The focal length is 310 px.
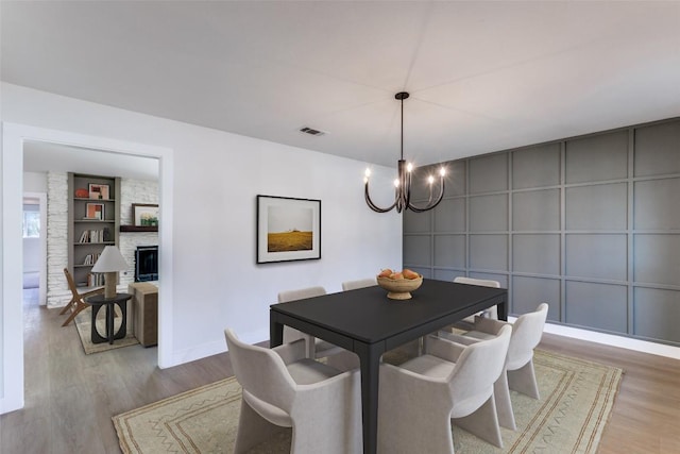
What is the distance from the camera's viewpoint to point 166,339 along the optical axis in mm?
3010

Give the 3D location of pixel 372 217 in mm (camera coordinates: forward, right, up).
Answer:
(5055, 525, 155)

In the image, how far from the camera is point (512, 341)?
1.97 meters

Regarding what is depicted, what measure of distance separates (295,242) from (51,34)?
9.25 ft

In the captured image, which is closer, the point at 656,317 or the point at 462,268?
the point at 656,317

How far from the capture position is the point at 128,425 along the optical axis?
2088 millimetres

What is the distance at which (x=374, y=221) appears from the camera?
16.7 feet

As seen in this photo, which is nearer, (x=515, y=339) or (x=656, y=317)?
(x=515, y=339)

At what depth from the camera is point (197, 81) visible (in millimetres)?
2277

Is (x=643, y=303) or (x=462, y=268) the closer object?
(x=643, y=303)

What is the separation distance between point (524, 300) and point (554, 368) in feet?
4.71

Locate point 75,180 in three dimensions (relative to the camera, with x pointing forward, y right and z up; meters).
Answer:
(5.86, -4.97, 0.88)

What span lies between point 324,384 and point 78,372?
2785 mm

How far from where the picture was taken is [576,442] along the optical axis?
1.92 metres

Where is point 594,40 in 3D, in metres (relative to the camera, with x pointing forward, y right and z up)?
(1.78, 1.45, 1.06)

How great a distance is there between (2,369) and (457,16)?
3758mm

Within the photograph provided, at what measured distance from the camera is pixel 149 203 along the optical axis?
261 inches

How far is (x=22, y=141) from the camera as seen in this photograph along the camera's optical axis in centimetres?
235

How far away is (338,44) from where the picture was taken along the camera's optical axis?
181cm

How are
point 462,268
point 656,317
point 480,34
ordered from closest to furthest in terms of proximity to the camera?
point 480,34 < point 656,317 < point 462,268

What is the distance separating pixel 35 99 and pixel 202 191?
139 centimetres

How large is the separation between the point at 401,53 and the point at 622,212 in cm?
334

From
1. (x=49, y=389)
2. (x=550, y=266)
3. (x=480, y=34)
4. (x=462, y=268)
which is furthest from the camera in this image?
(x=462, y=268)
